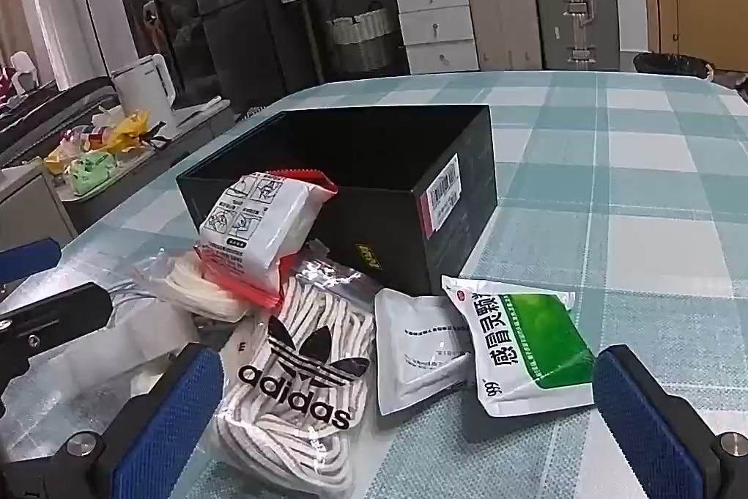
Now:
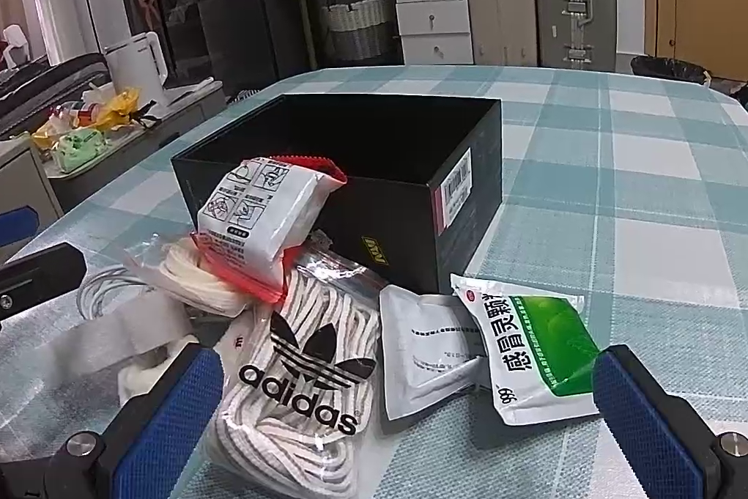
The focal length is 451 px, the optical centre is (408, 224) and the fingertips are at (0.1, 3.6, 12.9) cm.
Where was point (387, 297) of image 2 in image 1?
[382, 300]
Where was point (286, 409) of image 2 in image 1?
[284, 407]
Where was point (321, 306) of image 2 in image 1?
[317, 310]
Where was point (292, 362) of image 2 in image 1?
[289, 362]
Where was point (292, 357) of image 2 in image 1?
[289, 358]
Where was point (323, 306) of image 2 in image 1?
[319, 310]
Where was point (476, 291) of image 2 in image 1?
[466, 291]
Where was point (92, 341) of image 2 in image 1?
[104, 350]
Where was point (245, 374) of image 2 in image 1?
[244, 374]
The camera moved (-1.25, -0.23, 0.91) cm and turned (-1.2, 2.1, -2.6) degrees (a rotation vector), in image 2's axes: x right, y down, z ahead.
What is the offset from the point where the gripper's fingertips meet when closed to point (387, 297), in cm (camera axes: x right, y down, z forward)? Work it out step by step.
Same point in image 1: (382, 300)
Lens distortion: small
With the camera's turn undone = (382, 300) rotated by (1.2, -2.1, 2.6) degrees = (362, 289)
Shift in x = 362 - 387 = -25 px
Pixels from centre = 362 - 408 = -46 px
Depth = (focal length * move right - pixels from centre * move ahead) / shift = (451 * (-1.25) - (-46) * 0.91) / (-25) = (-563.75 - (-41.86)) / (-25) = -521.89 / (-25) = 20.9 cm
Right of the camera = (x - centre x) * depth / focal length = (387 - 408) * 20.9 / 451 = -1.0 cm
Down from the camera = (y - centre y) * depth / focal length = (297 - 224) * 20.9 / 451 = 3.4 cm
From the fingertips = (right, down, depth) - fingertips = (-1.0, 3.4, 20.9) - (0.1, 3.6, 12.9) = (-1.1, -0.2, 8.0) cm
If I closed now, would that point be between the fingertips? no
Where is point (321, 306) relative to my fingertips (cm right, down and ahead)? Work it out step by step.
Same point in image 1: (317, 310)
Lens distortion: small
With the camera's turn undone = (317, 310) rotated by (1.2, -2.1, 2.6) degrees = (296, 296)
Shift in x = 296 - 321 = -25 px
Pixels from centre = 296 - 408 = -112 px
Depth = (focal length * move right - pixels from centre * move ahead) / shift = (451 * (-1.25) - (-112) * 0.91) / (-25) = (-563.75 - (-101.92)) / (-25) = -461.83 / (-25) = 18.5 cm
Right of the camera ≈ -3.7 cm
Down from the camera ≈ 3.5 cm
From the fingertips = (right, down, depth) - fingertips = (-3.7, 3.5, 18.5) - (0.1, 3.6, 12.9) = (-3.8, -0.1, 5.6) cm
If I closed now, would that point be between the fingertips? no
